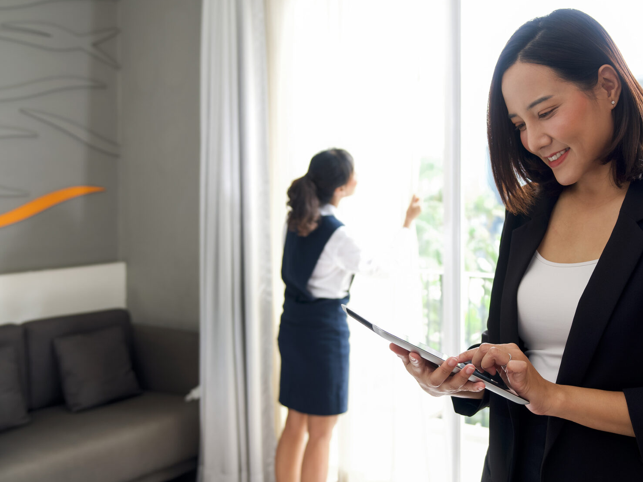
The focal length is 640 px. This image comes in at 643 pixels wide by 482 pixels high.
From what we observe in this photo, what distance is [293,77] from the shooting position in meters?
3.18

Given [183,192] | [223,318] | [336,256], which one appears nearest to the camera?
[336,256]

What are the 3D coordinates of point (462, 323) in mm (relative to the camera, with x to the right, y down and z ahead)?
(643, 375, 2864)

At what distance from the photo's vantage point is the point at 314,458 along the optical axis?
286 cm

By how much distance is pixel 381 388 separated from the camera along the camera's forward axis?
10.0 feet

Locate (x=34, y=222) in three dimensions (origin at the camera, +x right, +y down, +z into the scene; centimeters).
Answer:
(-160, -10, 376)

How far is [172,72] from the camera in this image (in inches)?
154

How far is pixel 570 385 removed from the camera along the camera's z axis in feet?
3.33

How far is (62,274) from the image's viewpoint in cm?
385

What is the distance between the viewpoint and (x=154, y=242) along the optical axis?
4066 millimetres

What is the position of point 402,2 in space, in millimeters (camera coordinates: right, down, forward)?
(372, -1082, 2890)

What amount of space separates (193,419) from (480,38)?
237 centimetres

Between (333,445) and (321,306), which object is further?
(333,445)

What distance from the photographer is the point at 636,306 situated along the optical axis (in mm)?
966

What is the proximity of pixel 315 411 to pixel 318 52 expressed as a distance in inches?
66.7

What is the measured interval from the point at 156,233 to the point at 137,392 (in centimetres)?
99

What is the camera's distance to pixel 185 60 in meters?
3.87

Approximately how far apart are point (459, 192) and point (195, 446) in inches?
75.0

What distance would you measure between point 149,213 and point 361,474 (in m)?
2.04

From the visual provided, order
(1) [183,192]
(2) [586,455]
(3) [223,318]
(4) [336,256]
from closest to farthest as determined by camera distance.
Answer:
1. (2) [586,455]
2. (4) [336,256]
3. (3) [223,318]
4. (1) [183,192]

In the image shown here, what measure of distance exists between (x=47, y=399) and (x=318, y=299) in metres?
1.66

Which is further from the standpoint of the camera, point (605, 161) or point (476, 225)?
point (476, 225)

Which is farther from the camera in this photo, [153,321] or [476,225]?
[153,321]
